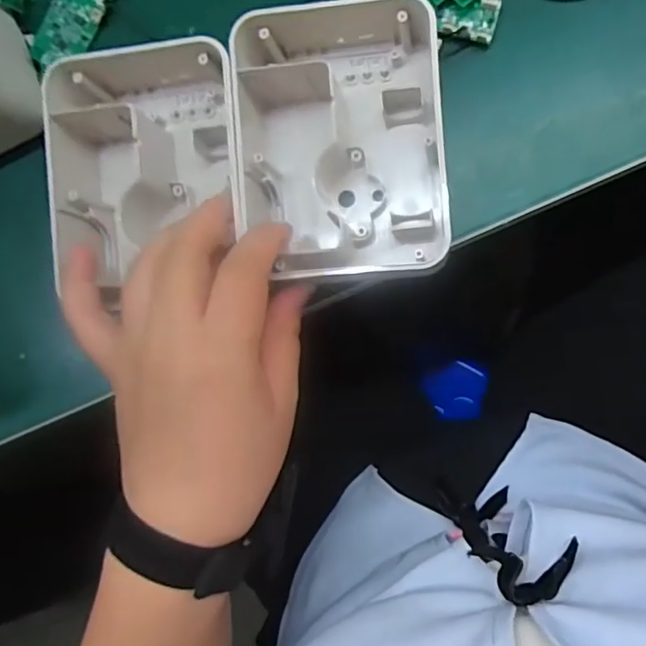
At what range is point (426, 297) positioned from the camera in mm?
567

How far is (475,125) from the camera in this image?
278mm

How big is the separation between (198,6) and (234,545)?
0.29 meters

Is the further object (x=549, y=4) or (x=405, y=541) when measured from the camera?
(x=405, y=541)

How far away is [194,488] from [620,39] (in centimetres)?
30.3

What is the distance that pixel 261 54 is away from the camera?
28.9cm

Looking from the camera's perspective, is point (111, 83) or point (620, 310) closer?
point (111, 83)

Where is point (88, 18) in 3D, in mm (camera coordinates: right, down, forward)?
(-125, -167, 329)

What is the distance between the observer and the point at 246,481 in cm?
25.4

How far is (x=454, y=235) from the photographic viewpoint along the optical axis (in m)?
0.28

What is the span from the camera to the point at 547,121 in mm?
270

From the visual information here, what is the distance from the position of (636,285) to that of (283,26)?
36.6cm

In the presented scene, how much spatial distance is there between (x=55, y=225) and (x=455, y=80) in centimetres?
21.4

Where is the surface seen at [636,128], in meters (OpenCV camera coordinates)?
(0.160, -0.099, 0.260)

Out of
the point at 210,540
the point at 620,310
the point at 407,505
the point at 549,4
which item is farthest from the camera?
the point at 620,310

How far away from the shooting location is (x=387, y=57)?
0.29m

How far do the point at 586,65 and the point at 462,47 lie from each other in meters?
0.07

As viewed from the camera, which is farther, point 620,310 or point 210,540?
point 620,310

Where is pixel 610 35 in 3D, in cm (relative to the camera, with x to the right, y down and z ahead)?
(15.0, -14.9, 26.8)

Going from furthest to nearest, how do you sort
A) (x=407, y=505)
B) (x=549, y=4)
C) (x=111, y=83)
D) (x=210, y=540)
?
(x=407, y=505)
(x=111, y=83)
(x=549, y=4)
(x=210, y=540)

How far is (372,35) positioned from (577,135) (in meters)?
0.12

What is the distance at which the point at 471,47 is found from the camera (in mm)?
282

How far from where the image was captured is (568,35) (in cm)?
27.0
